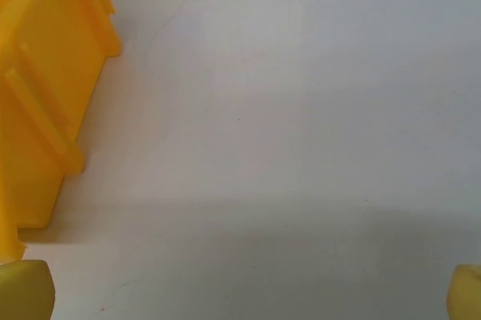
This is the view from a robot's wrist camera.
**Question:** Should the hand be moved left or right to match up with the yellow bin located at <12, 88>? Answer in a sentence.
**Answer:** Relative to my fingers, the yellow bin located at <12, 88> is on my left.

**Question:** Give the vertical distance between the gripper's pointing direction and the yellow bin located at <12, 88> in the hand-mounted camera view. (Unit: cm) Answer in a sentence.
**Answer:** In the wrist view, the vertical jog that puts the tool tip in line with the yellow bin located at <12, 88> is 2.4 centimeters up.

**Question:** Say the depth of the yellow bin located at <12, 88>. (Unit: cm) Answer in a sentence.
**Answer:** The image puts the yellow bin located at <12, 88> at a depth of 14.5 centimeters.

